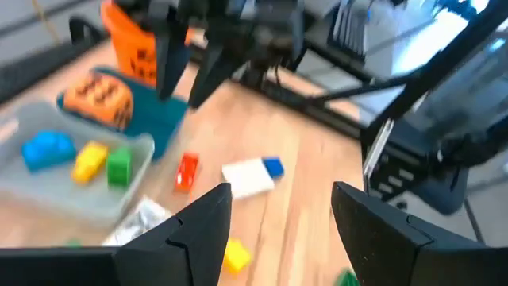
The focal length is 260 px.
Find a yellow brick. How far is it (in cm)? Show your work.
Location: (92, 156)
Opposite edges: (81, 183), (97, 143)
Apparent size = √((97 - 81)² + (183 - 143)²) = 43 px
Physical size ≈ 6.7 cm
Distance from the camera = focal length · physical size / apparent size = 260 · 6.7 / 43 = 40.5 cm
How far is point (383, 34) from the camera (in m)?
1.18
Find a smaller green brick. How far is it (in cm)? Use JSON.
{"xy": [119, 166], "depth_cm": 37.8}
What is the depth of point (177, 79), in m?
0.25
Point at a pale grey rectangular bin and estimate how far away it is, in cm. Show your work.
Location: (96, 202)
Opposite edges: (52, 208), (81, 121)
Apparent size = √((81 - 52)² + (208 - 121)²) = 92 px
Physical size ≈ 13.7 cm
Distance from the camera = focal length · physical size / apparent size = 260 · 13.7 / 92 = 38.7 cm
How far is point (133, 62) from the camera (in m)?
0.51
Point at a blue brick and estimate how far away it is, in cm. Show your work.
Location: (48, 151)
Opposite edges: (42, 131), (53, 166)
Apparent size = √((53 - 42)² + (166 - 131)²) = 37 px
Physical size ≈ 5.6 cm
Distance from the camera = focal length · physical size / apparent size = 260 · 5.6 / 37 = 39.4 cm
